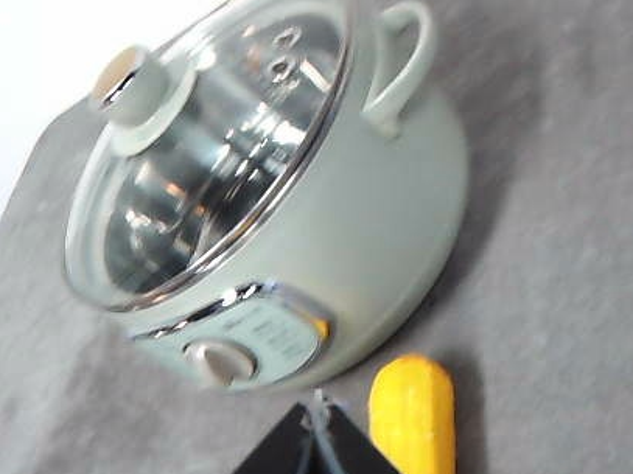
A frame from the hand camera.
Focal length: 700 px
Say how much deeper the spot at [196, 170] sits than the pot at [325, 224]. about 11.1 cm
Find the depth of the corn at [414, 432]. about 33.3 cm
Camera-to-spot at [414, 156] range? about 37.4 cm
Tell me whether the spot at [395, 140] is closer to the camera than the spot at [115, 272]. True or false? true
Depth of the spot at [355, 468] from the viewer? about 9.8 cm
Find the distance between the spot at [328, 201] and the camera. about 34.4 cm
